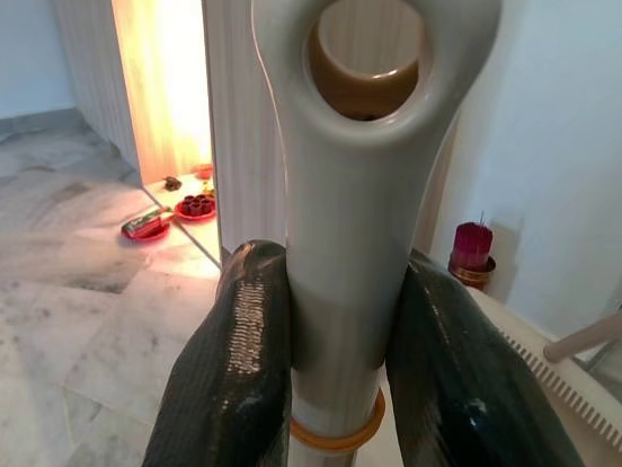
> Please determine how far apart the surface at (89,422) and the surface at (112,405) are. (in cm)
Estimated: 5.2 centimeters.
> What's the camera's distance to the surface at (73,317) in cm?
It's about 117.6 centimeters away.
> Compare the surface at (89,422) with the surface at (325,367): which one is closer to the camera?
That's the surface at (325,367).
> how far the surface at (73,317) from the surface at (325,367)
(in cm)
It's about 126.5 centimeters.
